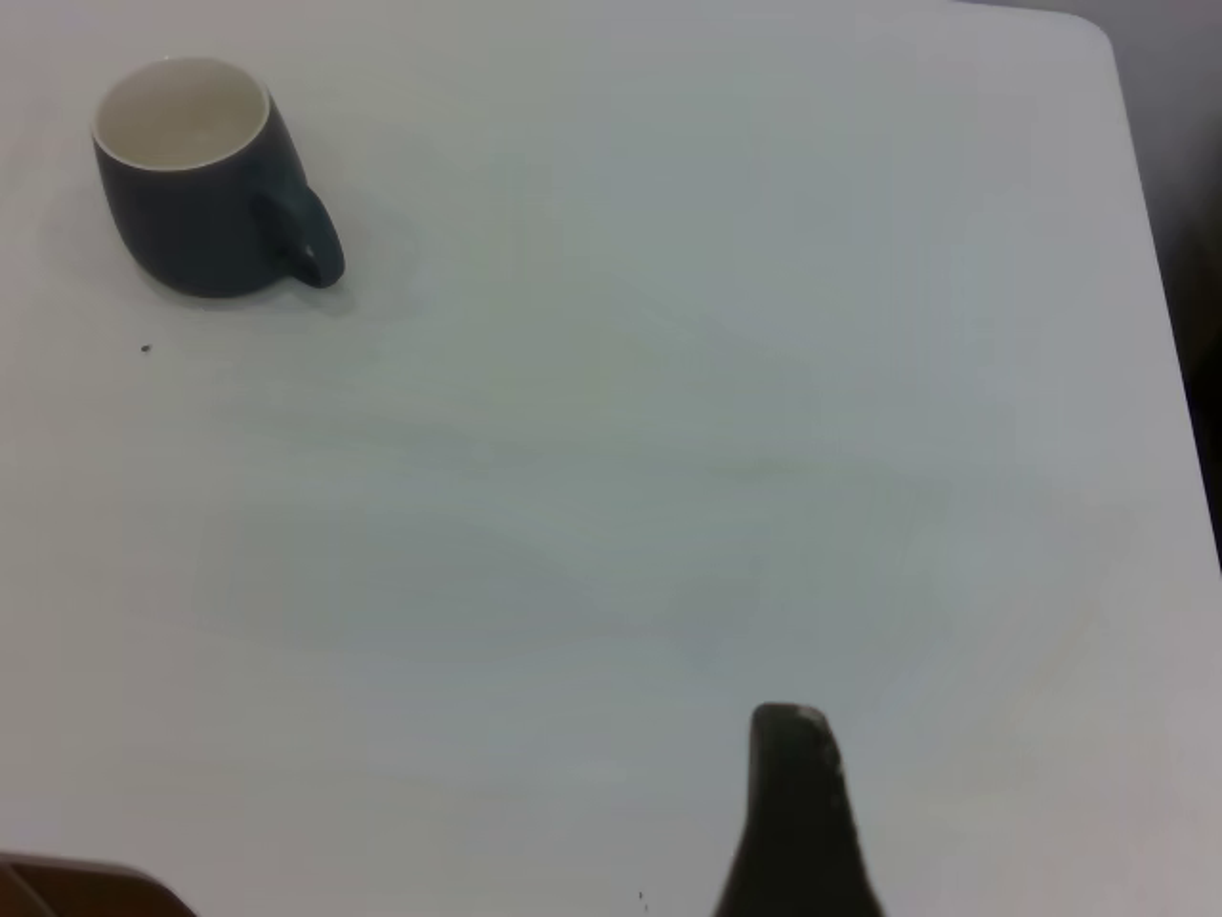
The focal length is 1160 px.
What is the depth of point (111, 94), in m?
0.546
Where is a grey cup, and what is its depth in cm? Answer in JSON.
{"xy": [193, 218], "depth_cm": 54.1}
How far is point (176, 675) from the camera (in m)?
0.495
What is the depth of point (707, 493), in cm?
54.8
